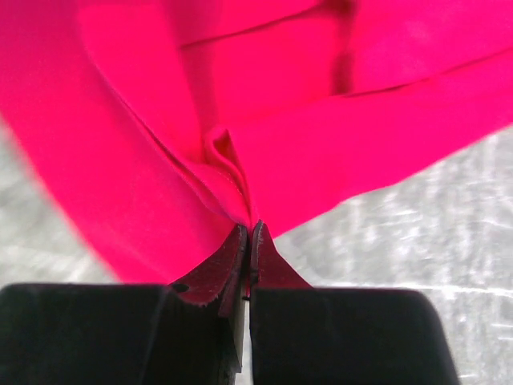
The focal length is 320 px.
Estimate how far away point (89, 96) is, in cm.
19.4
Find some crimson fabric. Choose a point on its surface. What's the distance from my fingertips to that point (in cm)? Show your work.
Where the fingertips would meet: at (251, 230), depth ≈ 14.9 cm
Crimson fabric: at (131, 138), depth ≈ 20.1 cm
Forward = object depth − fingertip depth = 20.1 − 14.9 = 5.2 cm
Right of the fingertips ≈ -7.9 cm
Down from the fingertips ≈ -5.2 cm
Distance = √(forward² + right² + down²) = √(5.2² + (-7.9)² + (-5.2)²) = 10.8 cm
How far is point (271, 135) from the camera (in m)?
0.23
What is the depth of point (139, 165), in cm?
20.5
